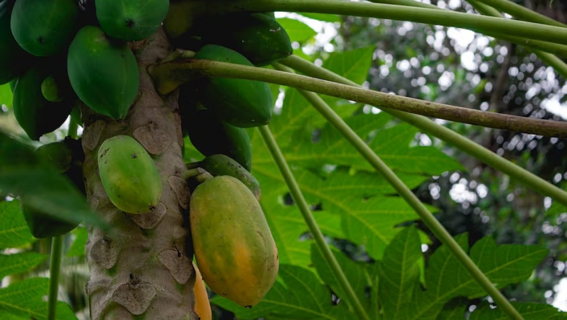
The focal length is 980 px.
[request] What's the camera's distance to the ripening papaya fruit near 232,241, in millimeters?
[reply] 1419mm
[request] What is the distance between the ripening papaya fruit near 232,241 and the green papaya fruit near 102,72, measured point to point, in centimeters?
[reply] 31.2cm
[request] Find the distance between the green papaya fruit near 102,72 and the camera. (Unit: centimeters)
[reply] 143.8cm
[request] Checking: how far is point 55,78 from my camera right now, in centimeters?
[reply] 153.0cm
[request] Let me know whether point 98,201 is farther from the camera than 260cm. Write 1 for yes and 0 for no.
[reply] 0
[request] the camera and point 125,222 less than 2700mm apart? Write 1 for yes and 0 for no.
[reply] 1
